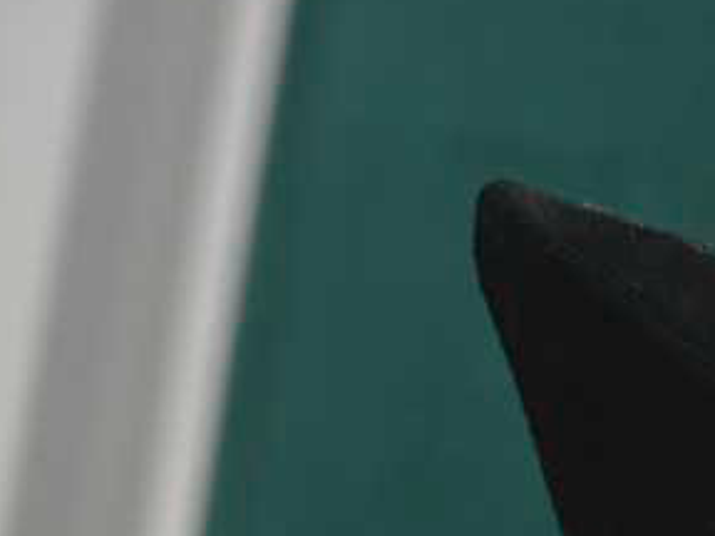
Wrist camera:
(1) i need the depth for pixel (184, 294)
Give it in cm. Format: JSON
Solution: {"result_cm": 33.8}
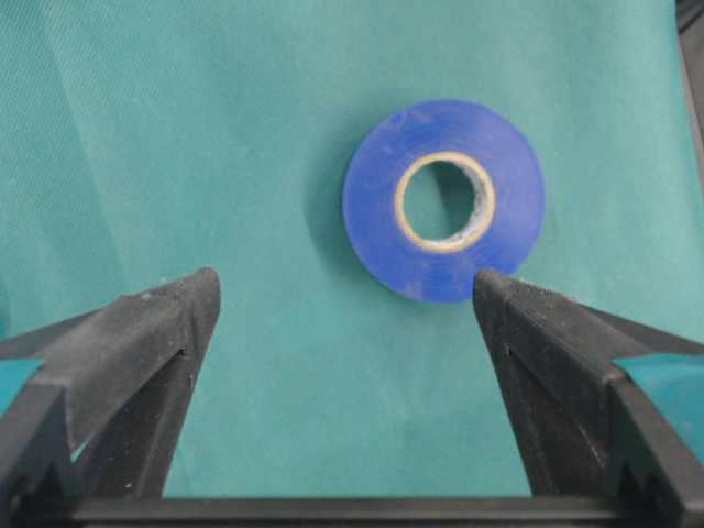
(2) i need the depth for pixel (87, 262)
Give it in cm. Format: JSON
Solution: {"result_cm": 27.5}
